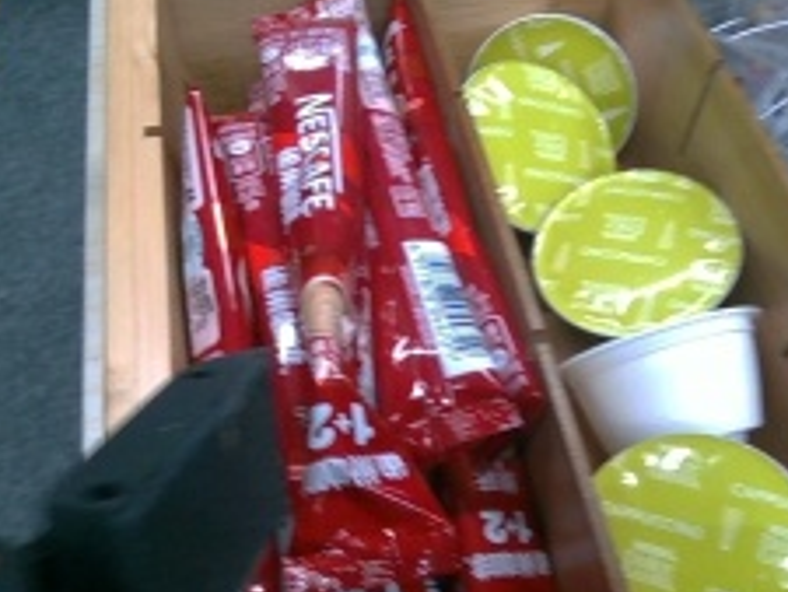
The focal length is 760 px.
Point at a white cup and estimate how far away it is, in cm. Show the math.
Pixel: (663, 383)
Edge pixels: (658, 326), (670, 434)
Apparent size = √((670 - 658)² + (434 - 326)²) = 109 px
Actual size ≈ 2.5 cm
Depth = focal length × actual size / apparent size = 760 × 2.5 / 109 = 17.4 cm
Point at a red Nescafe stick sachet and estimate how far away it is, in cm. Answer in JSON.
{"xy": [443, 183], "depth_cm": 18.1}
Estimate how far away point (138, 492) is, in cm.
6.5
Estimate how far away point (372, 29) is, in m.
0.227
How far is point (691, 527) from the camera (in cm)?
16.1
